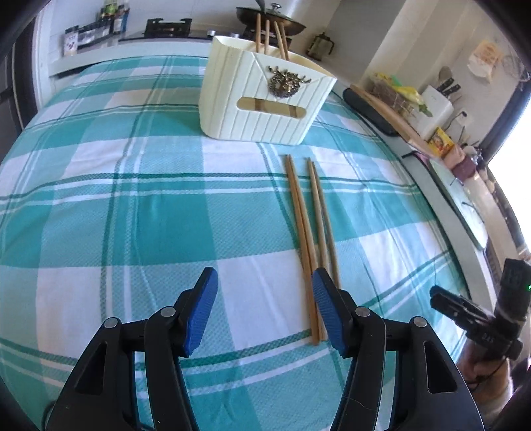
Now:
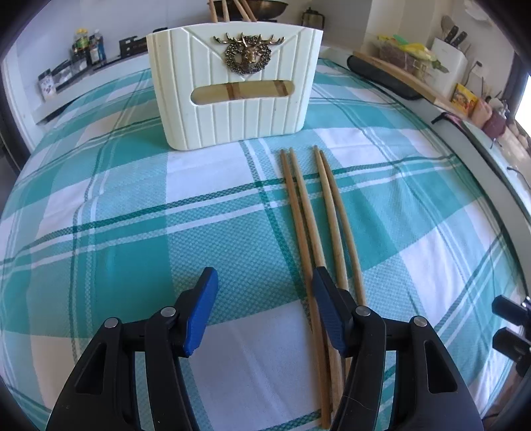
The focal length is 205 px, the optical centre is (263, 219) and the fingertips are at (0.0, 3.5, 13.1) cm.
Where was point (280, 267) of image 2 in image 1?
[283, 227]
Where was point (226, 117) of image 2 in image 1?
[254, 123]
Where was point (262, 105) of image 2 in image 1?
[281, 121]
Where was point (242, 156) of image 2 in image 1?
[259, 153]
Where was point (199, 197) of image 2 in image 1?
[229, 174]
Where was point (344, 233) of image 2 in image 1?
[324, 217]
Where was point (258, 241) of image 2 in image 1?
[270, 209]
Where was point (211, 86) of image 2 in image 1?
[253, 98]
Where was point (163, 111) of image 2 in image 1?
[210, 106]
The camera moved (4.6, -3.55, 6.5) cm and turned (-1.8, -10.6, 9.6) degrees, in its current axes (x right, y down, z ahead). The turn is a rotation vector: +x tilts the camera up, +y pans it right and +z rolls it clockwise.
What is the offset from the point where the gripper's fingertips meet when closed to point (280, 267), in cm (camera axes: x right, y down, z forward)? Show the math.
In image 1: (283, 227)
Lens distortion: small
With the camera's turn undone = (283, 227) rotated by (1.8, 10.6, -9.6) degrees = (323, 214)
Shift in y = 214 − 267 = -53 px
Pixels from centre = 214 − 219 = -5 px
Depth = (focal length × move down − pixels from centre × move ahead) ÷ shift = (205 × (-3.55) − (-5) × 6.5) ÷ (-53) = (-727.75 − (-32.5)) ÷ (-53) = -695.25 ÷ (-53) = 13.1 cm
Right of the camera = (x − centre x) × depth ÷ focal length = (280 − 263) × 13.1 ÷ 205 = 1.1 cm
Down from the camera = (y − centre y) × depth ÷ focal length = (267 − 219) × 13.1 ÷ 205 = 3.1 cm
Offset = (right, down, depth) − fingertips = (1.1, 3.1, 13.1) − (0.0, 3.5, 13.1) = (1.1, -0.4, 0.0) cm
Would the fingertips close on that exact spot? yes
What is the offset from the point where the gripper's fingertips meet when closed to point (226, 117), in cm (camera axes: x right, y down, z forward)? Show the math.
In image 1: (254, 123)
Lens distortion: large, but it mostly cancels out here
With the camera's turn undone = (254, 123) rotated by (1.8, 10.6, -9.6) degrees = (275, 115)
Shift in x = 275 − 226 = 49 px
Pixels from centre = 275 − 263 = 12 px
Depth = (focal length × move right − pixels from centre × move ahead) ÷ shift = (205 × 4.6 − 12 × 6.5) ÷ 49 = (943 − 78) ÷ 49 = 865 ÷ 49 = 17.7 cm
Right of the camera ≈ -3.5 cm
Down from the camera ≈ -9.8 cm
Offset = (right, down, depth) − fingertips = (-3.5, -9.8, 17.7) − (0.0, 3.5, 13.1) = (-3.5, -13.3, 4.6) cm
Would the fingertips close on that exact spot? no
